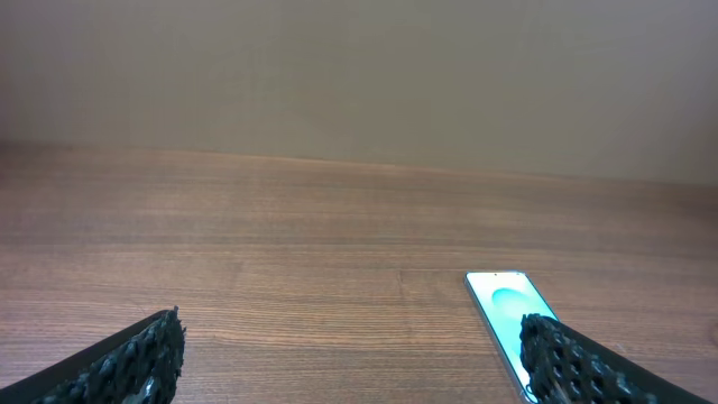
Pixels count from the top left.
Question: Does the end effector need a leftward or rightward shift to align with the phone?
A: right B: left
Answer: A

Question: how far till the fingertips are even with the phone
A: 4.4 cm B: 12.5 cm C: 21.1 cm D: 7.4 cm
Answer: C

